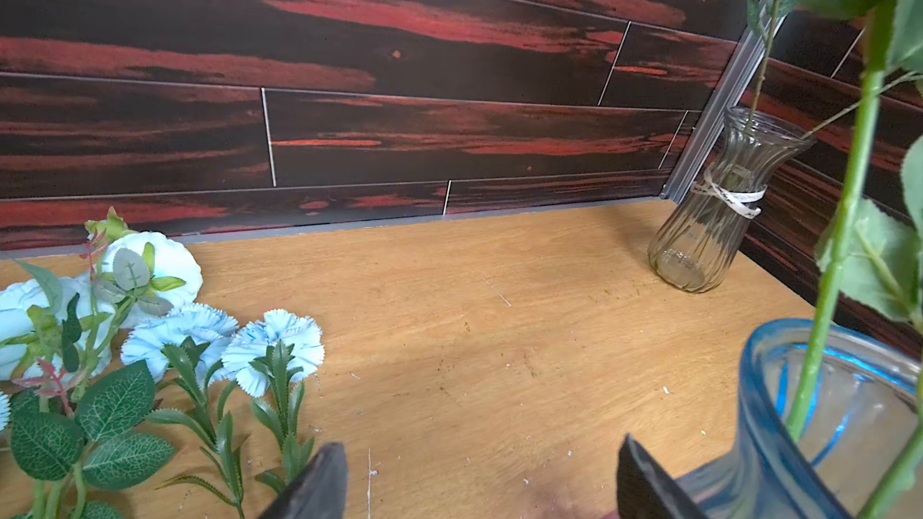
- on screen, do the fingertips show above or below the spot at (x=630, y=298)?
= Below.
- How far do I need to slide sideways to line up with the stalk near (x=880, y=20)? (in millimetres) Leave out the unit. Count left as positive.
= -133
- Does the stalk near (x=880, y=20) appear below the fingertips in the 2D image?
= No.
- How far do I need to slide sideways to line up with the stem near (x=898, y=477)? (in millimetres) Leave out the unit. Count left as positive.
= -152
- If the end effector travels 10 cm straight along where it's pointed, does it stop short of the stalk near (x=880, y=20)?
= No.
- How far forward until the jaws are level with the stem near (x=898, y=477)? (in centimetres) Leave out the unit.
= 2.3
